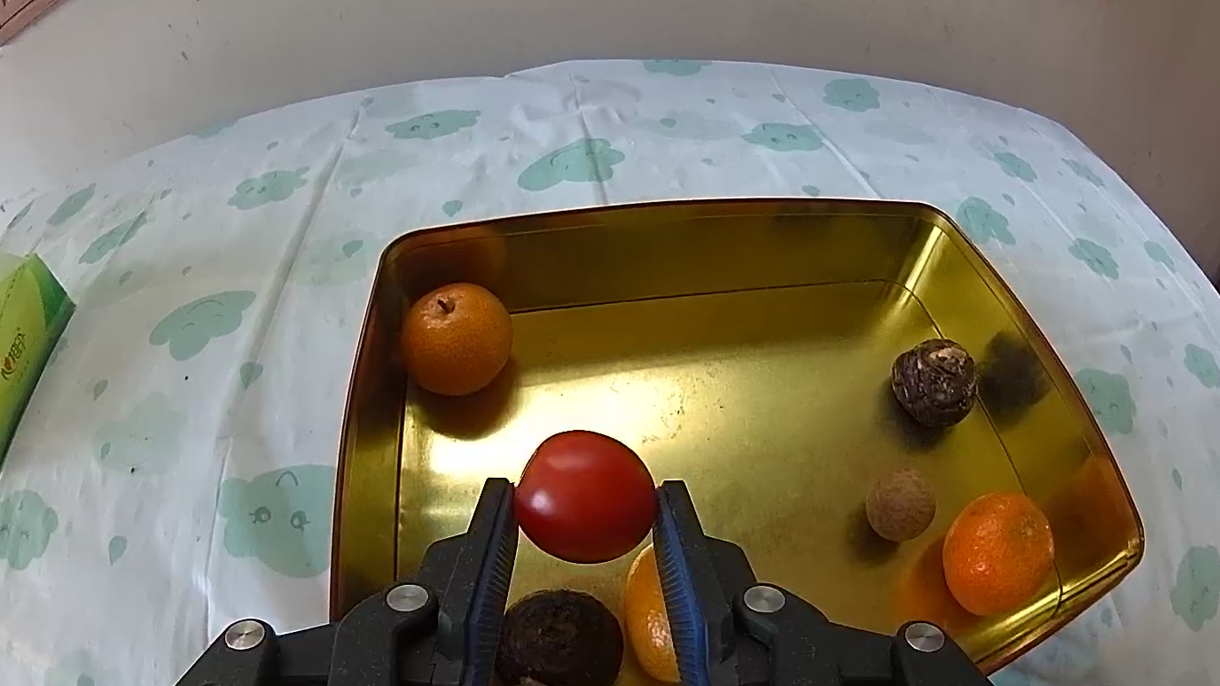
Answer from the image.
> The dark wrinkled fruit near (559, 646) is the target. Which way does the gold-lined TOFFEE tin near (756, 248) have to move in the image to reach it, right or left?
(1) right
(2) left
(2)
> Does the red tomato near (584, 506) span more than 0.6 inches in width?
(1) Yes
(2) No
(1)
> From the gold-lined TOFFEE tin near (756, 248) to the red tomato near (584, 506): what is the 3D move in camera-relative left/right, up/down and forward/back?
(1) right by 3 inches / down by 3 inches / back by 4 inches
(2) right by 3 inches / up by 3 inches / back by 4 inches
(3) left by 3 inches / down by 3 inches / back by 4 inches
(4) left by 3 inches / up by 3 inches / back by 4 inches
(3)
